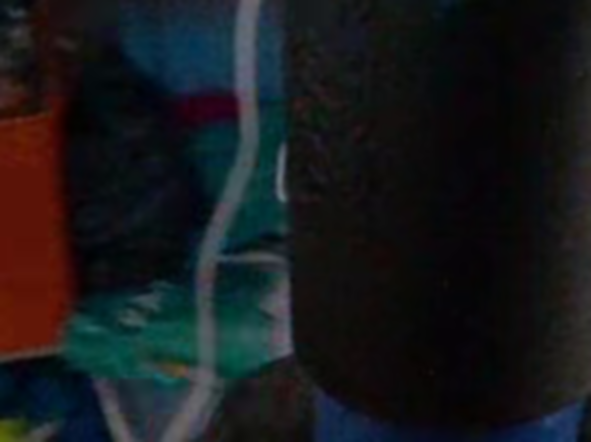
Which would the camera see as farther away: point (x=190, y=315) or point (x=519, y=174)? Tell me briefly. It would be point (x=190, y=315).
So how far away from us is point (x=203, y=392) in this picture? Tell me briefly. 72.9 centimeters.
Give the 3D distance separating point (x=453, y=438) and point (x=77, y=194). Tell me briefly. That's roughly 68.9 centimeters.
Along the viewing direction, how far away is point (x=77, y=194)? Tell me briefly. The camera is 72.1 centimeters from point (x=77, y=194).
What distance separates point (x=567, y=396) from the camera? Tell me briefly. Around 5.9 centimeters.
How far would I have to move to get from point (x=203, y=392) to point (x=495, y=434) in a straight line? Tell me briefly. roughly 68.8 centimeters
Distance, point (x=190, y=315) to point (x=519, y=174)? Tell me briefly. That's roughly 70.3 centimeters.
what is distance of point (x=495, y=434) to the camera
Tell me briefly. Around 5.9 centimeters.
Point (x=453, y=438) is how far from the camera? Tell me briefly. It's roughly 5.8 centimeters from the lens.
